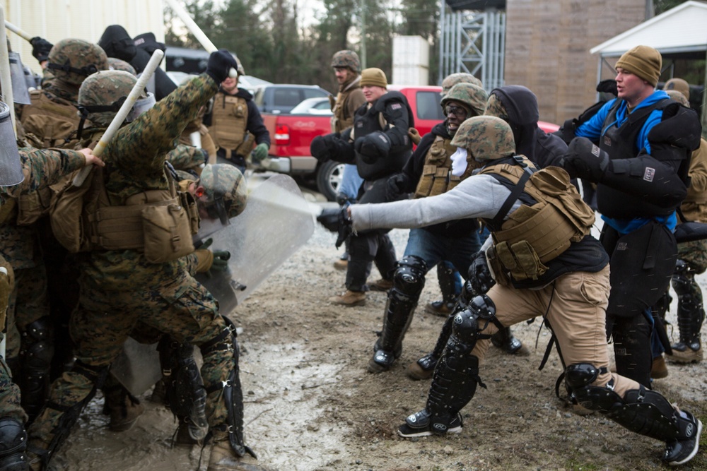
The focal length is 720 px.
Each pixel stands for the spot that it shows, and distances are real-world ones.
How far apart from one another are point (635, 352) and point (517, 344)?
1.28 metres

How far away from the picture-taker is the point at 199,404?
3.55 m

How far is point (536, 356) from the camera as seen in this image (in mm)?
5113

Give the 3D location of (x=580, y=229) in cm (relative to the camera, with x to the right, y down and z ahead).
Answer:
(108, -3, 340)

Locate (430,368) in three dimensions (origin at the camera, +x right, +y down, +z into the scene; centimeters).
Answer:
(50, 86, 463)

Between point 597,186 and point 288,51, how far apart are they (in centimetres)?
3009

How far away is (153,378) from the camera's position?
403 cm

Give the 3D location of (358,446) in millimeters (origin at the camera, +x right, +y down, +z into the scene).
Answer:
(25, 1130, 3826)

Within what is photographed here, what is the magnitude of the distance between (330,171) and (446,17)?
11544 mm

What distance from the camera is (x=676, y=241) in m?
4.25

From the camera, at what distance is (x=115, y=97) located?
334 centimetres

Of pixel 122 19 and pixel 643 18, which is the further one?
pixel 643 18

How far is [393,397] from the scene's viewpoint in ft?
14.4

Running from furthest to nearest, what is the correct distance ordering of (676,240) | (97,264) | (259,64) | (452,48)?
(259,64) → (452,48) → (676,240) → (97,264)

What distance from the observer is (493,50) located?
20234 mm

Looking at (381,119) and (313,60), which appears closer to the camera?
(381,119)

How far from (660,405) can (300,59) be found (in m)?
30.7

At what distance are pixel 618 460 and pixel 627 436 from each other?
0.93ft

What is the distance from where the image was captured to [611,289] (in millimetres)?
3975

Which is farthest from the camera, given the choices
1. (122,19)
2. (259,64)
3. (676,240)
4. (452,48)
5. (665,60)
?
(259,64)

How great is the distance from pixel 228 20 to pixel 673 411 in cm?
3156

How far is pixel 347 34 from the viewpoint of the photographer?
108 ft

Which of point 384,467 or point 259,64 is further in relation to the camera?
point 259,64
